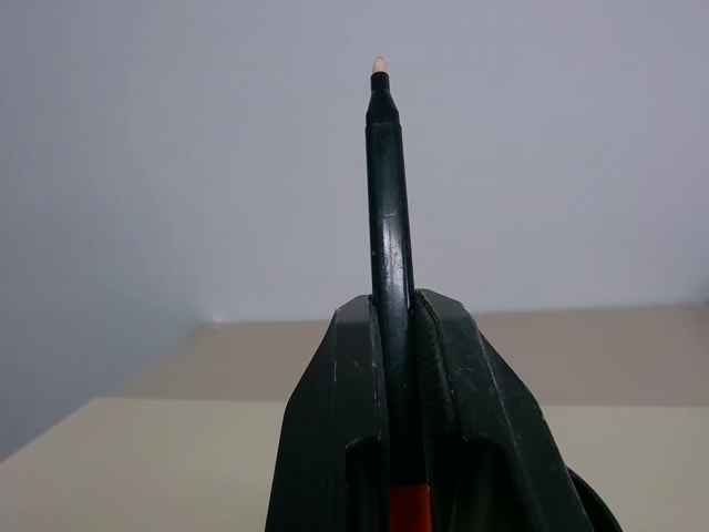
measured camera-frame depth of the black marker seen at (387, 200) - 10 cm
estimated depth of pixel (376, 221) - 10 cm
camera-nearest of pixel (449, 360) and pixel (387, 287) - pixel (449, 360)
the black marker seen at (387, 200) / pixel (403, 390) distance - 4 cm
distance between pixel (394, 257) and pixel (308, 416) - 4 cm
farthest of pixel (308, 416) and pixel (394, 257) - pixel (394, 257)
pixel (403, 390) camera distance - 8 cm
